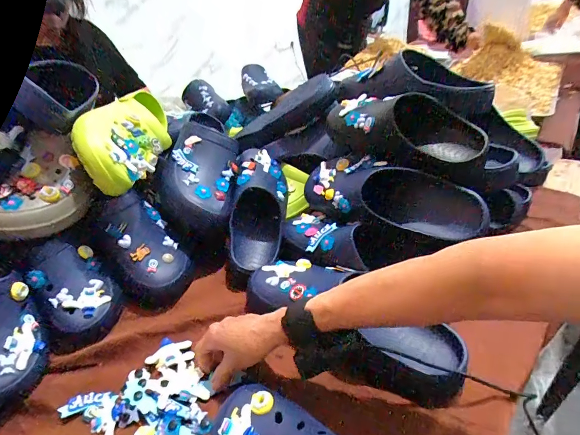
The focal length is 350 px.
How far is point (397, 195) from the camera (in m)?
0.517
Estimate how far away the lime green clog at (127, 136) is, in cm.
60.4
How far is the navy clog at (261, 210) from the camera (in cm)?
63.6
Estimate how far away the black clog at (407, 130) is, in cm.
56.4
